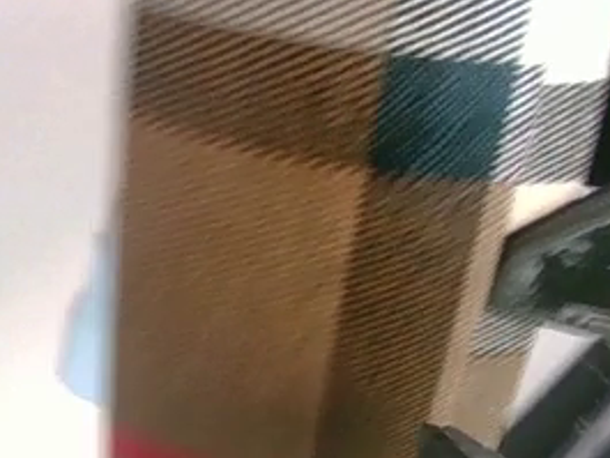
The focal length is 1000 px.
nearer item, the surface at (339, 334) vs the surface at (491, 422) = The surface at (339, 334)
depth at the surface at (475, 219) = 14.6 cm
distance from camera to the surface at (291, 157) = 14.2 cm
